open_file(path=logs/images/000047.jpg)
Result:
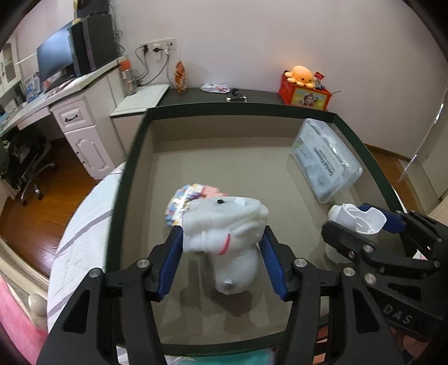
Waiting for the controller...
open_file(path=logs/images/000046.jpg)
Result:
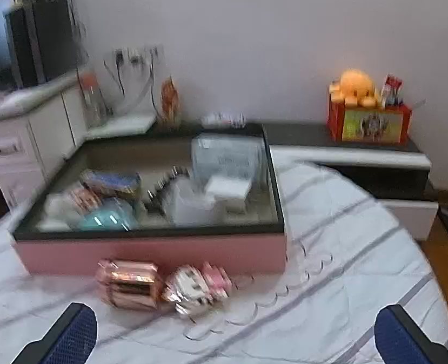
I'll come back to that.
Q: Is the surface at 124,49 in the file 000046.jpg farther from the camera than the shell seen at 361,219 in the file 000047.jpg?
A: Yes.
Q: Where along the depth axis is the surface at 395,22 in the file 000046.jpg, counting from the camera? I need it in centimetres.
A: 120.2 centimeters.
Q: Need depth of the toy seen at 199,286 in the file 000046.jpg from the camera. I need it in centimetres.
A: 27.2 centimeters.
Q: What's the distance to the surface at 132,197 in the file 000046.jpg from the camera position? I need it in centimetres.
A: 39.9 centimeters.
